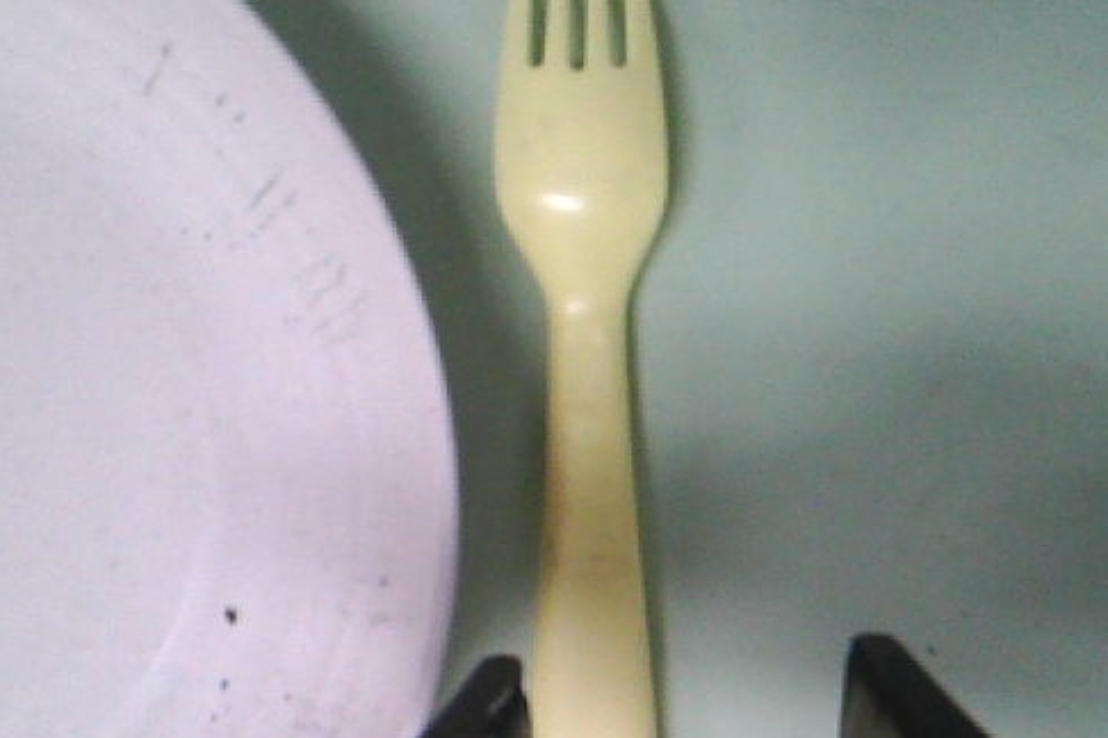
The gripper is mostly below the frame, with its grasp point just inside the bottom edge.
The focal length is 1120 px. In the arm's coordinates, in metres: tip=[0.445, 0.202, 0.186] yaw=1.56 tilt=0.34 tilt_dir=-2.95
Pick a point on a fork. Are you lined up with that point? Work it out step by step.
Fork: pixel (589, 408)
Spot straight below the gripper: (735, 614)
Error right in the picture ≈ -0.021 m
Error up in the picture ≈ 0.034 m
Picture right, in the arm's axes = (cos(yaw), sin(yaw)) = (cos(1.56), sin(1.56)) = (0.011, 1.000)
Picture up, in the arm's axes = (-sin(yaw), cos(yaw)) = (-1.000, 0.011)
Move = error right * picture right + error up * picture up = -0.021 * (0.011, 1.000) + 0.034 * (-1.000, 0.011) = (-0.034, -0.021) m
New position = tip + move = (0.445, 0.202) + (-0.034, -0.021) = (0.411, 0.181) m
Length of the move = sqrt((-0.034)^2 + (-0.021)^2) = 0.040 m
Lined up (within 0.02 m)? 0.040 >= 0.02, so no
